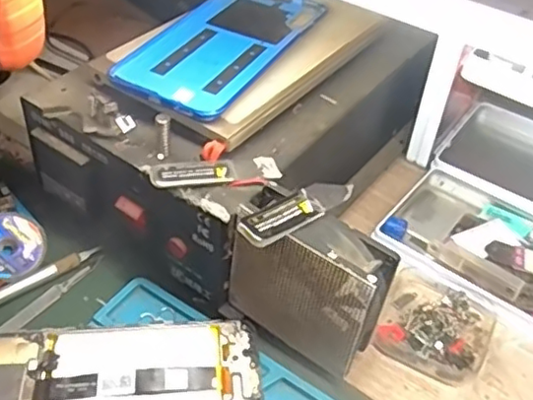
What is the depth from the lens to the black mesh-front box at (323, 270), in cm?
33.5
